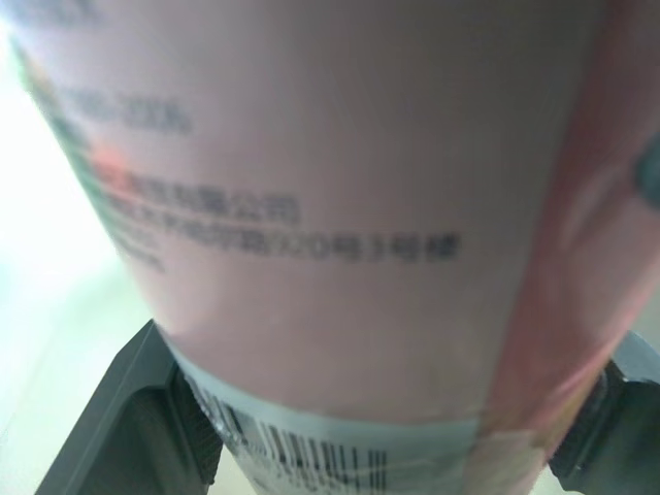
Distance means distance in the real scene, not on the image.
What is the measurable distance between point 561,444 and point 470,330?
0.118ft

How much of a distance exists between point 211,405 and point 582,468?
60mm

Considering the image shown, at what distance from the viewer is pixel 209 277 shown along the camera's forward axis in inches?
1.95

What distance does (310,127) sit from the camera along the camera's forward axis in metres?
0.04

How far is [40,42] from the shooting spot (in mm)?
44

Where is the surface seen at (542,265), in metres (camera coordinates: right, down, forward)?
(0.024, 0.002, 0.046)

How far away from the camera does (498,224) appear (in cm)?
4.2

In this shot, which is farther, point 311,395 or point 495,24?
point 311,395

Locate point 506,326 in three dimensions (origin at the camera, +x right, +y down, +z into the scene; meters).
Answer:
(0.021, 0.009, 0.049)

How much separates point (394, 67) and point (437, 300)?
2.5cm

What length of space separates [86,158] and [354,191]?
3.5cm

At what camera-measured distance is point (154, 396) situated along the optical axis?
6.1cm

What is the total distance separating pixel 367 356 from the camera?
0.05m

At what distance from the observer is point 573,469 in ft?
0.21

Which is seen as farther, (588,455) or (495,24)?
(588,455)

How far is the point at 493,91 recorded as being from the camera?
0.04m

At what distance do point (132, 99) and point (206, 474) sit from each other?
2.45 inches

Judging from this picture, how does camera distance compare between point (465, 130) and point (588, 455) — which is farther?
point (588, 455)

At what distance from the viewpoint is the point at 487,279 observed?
45mm

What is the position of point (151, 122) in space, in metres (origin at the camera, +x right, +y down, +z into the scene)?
(-0.019, -0.013, 0.042)
